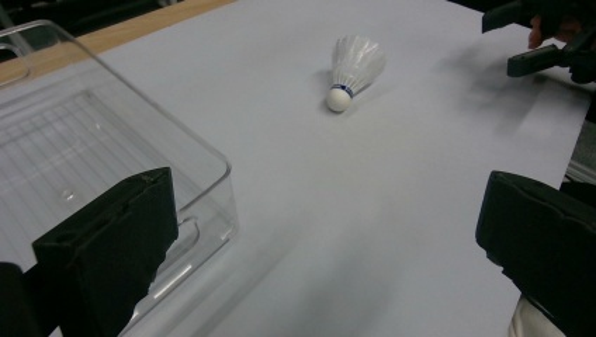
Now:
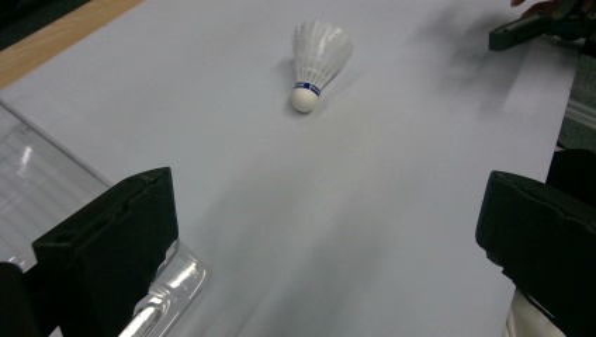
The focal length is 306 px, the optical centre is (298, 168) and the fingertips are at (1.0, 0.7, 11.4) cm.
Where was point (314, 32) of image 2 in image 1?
[354, 44]
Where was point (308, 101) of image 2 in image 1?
[342, 101]
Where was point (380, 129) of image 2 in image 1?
[403, 134]
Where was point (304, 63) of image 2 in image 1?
[342, 69]
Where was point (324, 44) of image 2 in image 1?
[361, 54]
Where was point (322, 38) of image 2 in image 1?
[361, 50]
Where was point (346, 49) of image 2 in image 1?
[380, 64]
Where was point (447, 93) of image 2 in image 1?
[466, 114]
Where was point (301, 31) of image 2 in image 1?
[342, 43]
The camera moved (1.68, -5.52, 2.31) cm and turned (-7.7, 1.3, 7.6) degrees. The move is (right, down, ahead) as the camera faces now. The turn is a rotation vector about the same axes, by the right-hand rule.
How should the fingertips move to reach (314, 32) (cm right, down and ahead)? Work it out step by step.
In image 1: (354, 44)
Lens distortion: small
Without the rotation = (354, 44) rotated by (7.7, -1.3, -7.6) degrees = (330, -13)
Disparity in y = -13 - 32 = -45 px
Pixels from centre = -13 - 168 = -181 px
Depth = (focal length × move down - pixels from centre × move ahead) / disparity = (306 × (-5.52) - (-181) × 2.31) / (-45) = (-1689.12 - (-418.11)) / (-45) = -1271.01 / (-45) = 28.2 cm
Right of the camera = (x - centre x) × depth / focal length = (314 - 298) × 28.2 / 306 = 1.5 cm
Down from the camera = (y - centre y) × depth / focal length = (32 - 168) × 28.2 / 306 = -12.5 cm
From the fingertips = (right, down, depth) - fingertips = (1.5, -12.5, 28.2) - (1.0, 0.7, 11.4) = (0.5, -13.2, 16.8) cm
Between the fingers? no
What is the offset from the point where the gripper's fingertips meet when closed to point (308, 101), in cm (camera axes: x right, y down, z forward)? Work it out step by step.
In image 1: (342, 101)
Lens distortion: small
Without the rotation = (342, 101) rotated by (7.7, -1.3, -7.6) degrees = (324, 52)
Disparity in y = 52 - 101 = -49 px
Pixels from centre = 52 - 168 = -116 px
Depth = (focal length × move down - pixels from centre × move ahead) / disparity = (306 × (-5.52) - (-116) × 2.31) / (-49) = (-1689.12 - (-267.96)) / (-49) = -1421.16 / (-49) = 29.0 cm
Right of the camera = (x - centre x) × depth / focal length = (308 - 298) × 29.0 / 306 = 0.9 cm
Down from the camera = (y - centre y) × depth / focal length = (101 - 168) × 29.0 / 306 = -6.3 cm
From the fingertips = (right, down, depth) - fingertips = (0.9, -6.3, 29.0) - (1.0, 0.7, 11.4) = (-0.1, -7.0, 17.6) cm
Between the fingers? no
